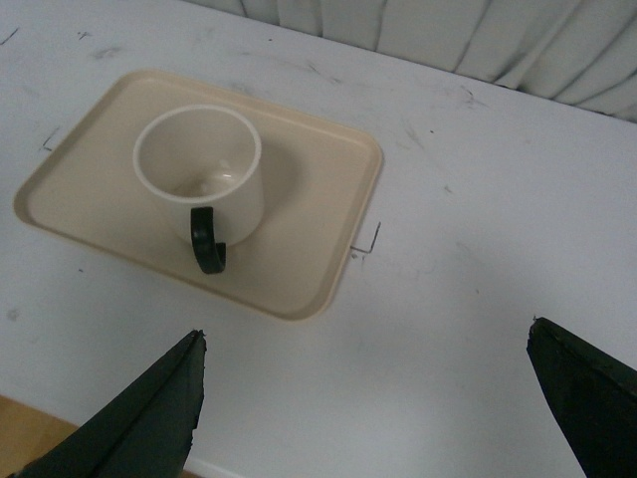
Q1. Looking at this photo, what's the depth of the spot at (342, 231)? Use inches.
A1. Approx. 14.6 inches.

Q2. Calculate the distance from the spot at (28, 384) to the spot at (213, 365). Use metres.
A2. Approx. 0.139 metres.

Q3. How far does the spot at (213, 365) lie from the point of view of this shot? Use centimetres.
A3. Approx. 31.1 centimetres.

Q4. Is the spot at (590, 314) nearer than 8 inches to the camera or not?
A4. No.

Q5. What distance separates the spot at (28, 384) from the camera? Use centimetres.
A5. Approx. 29.8 centimetres.

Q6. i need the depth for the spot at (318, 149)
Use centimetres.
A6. Approx. 41.6 centimetres.

